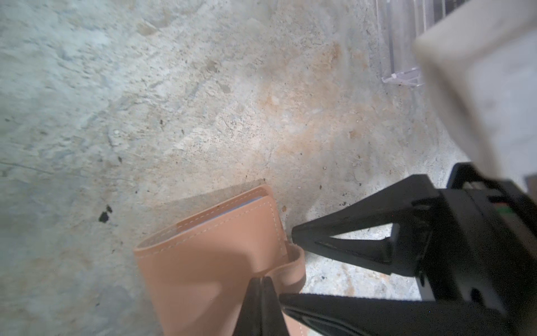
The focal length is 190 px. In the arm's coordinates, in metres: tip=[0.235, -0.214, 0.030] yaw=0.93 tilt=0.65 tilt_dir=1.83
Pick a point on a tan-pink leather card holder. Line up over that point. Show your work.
Tan-pink leather card holder: pixel (200, 259)
Where the gripper would land: (251, 277)
Error right in the picture ~ -0.026 m
Error up in the picture ~ 0.012 m
Picture right, in the arm's axes = (cos(yaw), sin(yaw)) = (cos(0.93), sin(0.93)) = (0.598, 0.802)
Picture up, in the arm's axes = (-sin(yaw), cos(yaw)) = (-0.802, 0.598)
Move = error right * picture right + error up * picture up = -0.026 * (0.598, 0.802) + 0.012 * (-0.802, 0.598) = (-0.025, -0.014) m
New position = tip + move = (0.235, -0.214) + (-0.025, -0.014) = (0.210, -0.228) m
Length of the move = sqrt((-0.025)**2 + (-0.014)**2) = 0.029 m
Lined up to begin with (within 0.02 m)? 0.029 >= 0.02, so no
